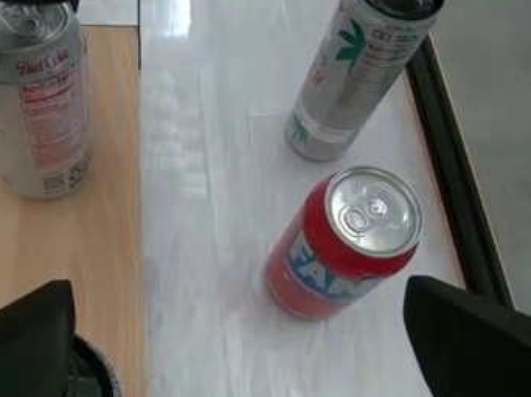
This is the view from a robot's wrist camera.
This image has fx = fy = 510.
Operator: How wide must the gripper open to fit around the red Fanta can at (x=345, y=241)? In inches, please.
Robot: Somewhere near 2.4 inches.
Operator: Estimate depth: the red Fanta can at (x=345, y=241). In inches, please.
Robot: The camera is 10.3 inches from the red Fanta can at (x=345, y=241).
Operator: how far the red Fanta can at (x=345, y=241) from the slim can at (x=364, y=53)
In inches, please.
Robot: ~5.1 inches
